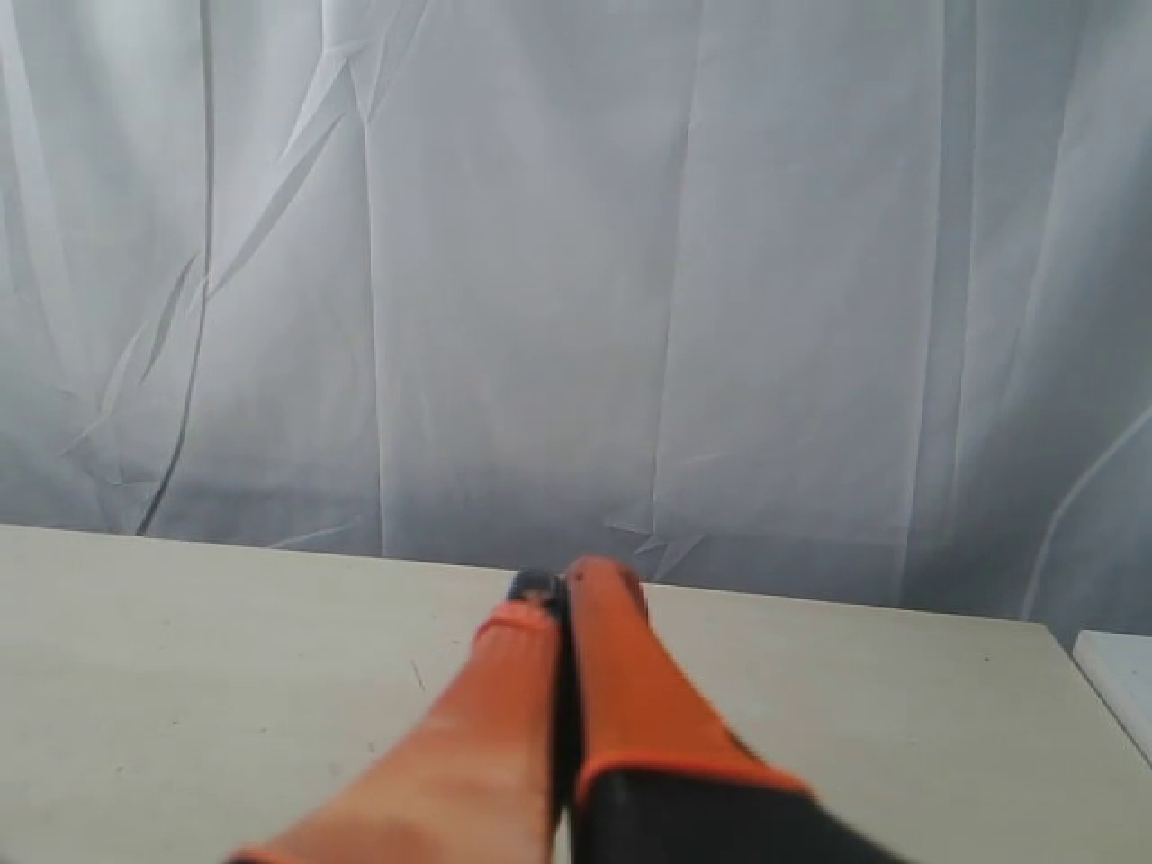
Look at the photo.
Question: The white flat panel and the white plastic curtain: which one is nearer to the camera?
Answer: the white flat panel

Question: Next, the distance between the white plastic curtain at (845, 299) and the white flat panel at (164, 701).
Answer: roughly 57.2 centimetres

